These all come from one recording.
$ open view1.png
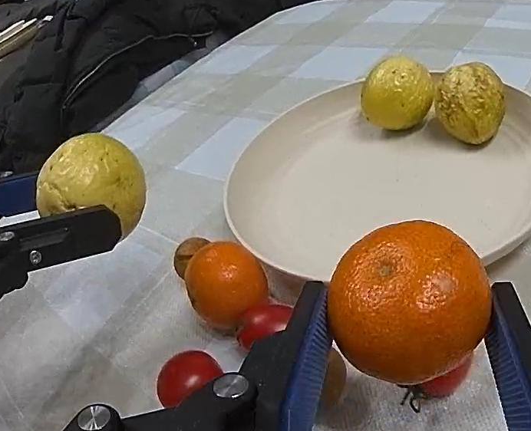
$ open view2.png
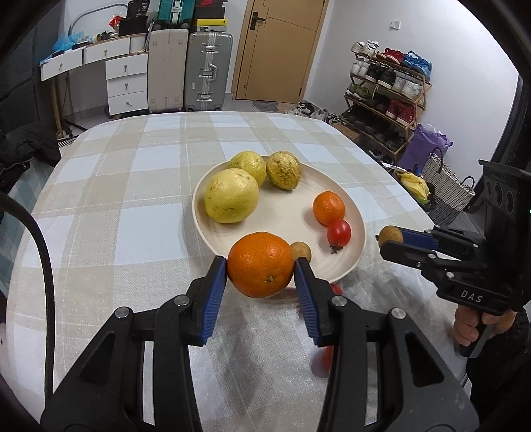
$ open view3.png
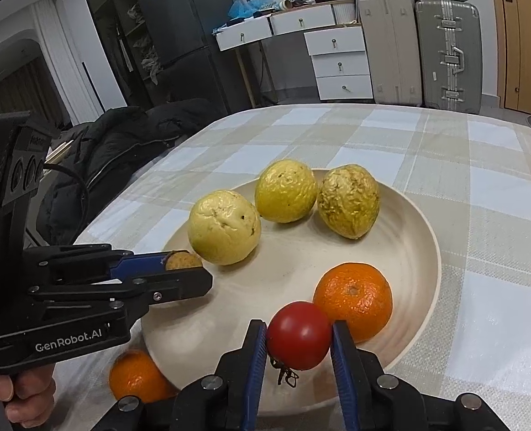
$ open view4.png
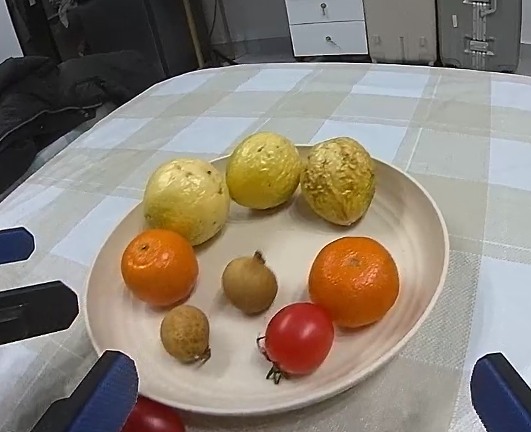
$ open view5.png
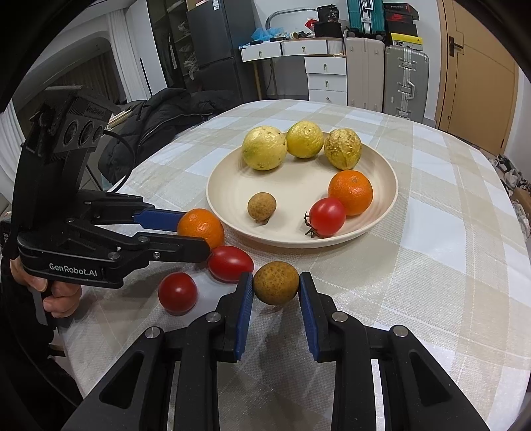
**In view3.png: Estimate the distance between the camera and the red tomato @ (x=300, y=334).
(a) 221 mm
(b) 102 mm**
b

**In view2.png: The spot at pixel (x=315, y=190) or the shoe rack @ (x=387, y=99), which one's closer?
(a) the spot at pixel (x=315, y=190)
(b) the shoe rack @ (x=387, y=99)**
a

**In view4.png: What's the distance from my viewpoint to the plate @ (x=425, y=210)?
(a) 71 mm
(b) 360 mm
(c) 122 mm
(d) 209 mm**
d

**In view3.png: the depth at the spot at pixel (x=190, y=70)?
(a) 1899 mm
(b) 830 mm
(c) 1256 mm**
a

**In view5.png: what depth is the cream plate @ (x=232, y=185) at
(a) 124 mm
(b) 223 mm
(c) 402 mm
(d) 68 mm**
b

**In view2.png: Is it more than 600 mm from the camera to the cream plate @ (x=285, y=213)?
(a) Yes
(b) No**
b

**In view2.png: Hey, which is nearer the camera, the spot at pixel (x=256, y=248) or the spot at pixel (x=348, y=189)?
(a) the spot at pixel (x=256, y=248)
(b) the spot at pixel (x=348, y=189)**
a

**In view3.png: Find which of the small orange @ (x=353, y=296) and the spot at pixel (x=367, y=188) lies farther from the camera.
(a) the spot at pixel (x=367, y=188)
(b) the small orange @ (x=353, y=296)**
a

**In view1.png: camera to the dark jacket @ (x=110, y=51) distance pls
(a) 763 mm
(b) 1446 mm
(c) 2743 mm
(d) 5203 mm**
a

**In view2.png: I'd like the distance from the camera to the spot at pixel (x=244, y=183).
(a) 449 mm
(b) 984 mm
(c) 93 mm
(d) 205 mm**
d

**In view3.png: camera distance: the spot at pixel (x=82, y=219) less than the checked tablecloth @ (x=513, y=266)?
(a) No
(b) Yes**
a

